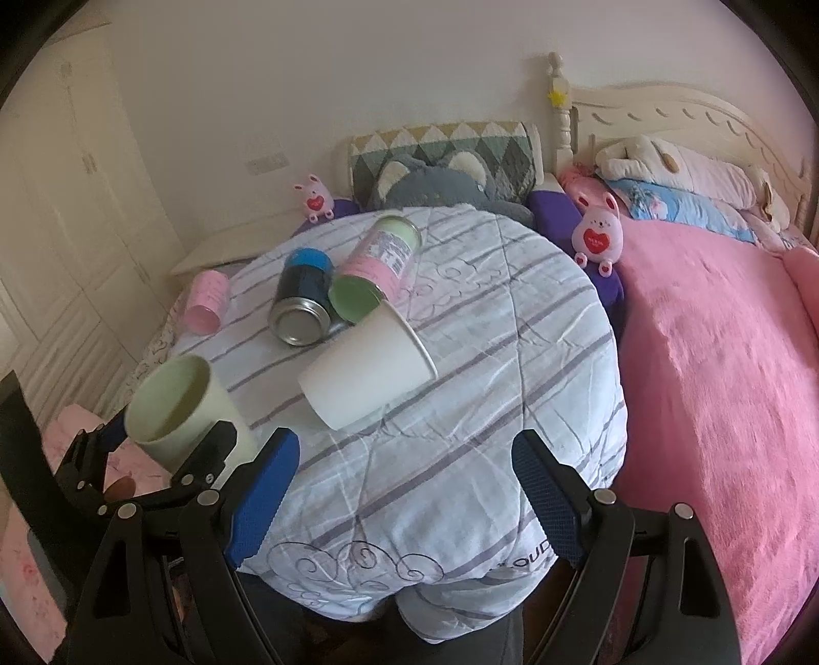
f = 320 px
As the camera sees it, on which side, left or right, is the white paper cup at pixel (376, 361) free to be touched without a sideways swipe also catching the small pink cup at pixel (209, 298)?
right
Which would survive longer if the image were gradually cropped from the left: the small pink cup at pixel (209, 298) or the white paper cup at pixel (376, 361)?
the white paper cup
